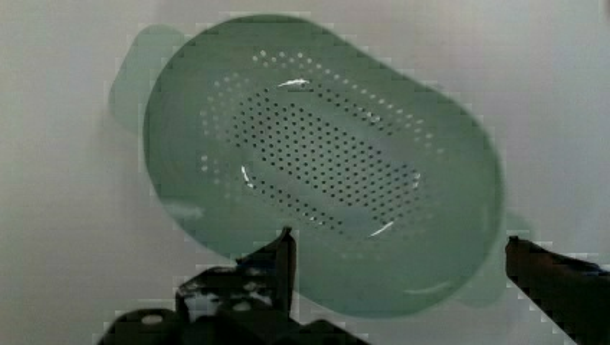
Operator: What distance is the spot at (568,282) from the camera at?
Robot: 131mm
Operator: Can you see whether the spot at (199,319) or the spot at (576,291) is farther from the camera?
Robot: the spot at (576,291)
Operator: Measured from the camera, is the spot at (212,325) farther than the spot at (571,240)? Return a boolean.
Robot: false
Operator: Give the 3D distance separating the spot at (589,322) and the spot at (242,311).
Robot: 94mm
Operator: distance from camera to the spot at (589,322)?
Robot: 120mm
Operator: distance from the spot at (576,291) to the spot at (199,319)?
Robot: 105mm
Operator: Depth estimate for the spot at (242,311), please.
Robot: 100mm
